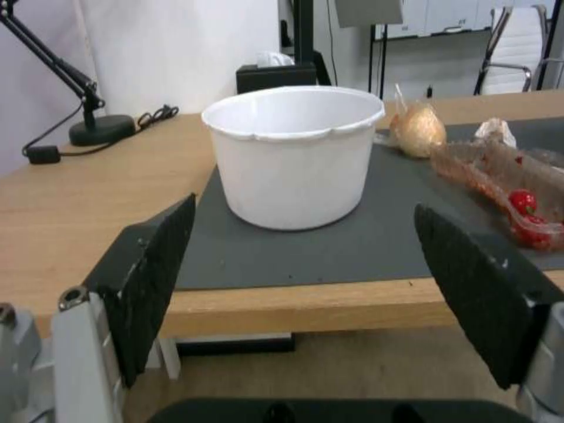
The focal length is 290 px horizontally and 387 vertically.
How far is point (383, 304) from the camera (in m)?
0.244
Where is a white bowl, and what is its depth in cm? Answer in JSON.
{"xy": [292, 145], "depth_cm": 27.4}
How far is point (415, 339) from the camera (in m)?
1.181
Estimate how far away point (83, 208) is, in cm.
41.3
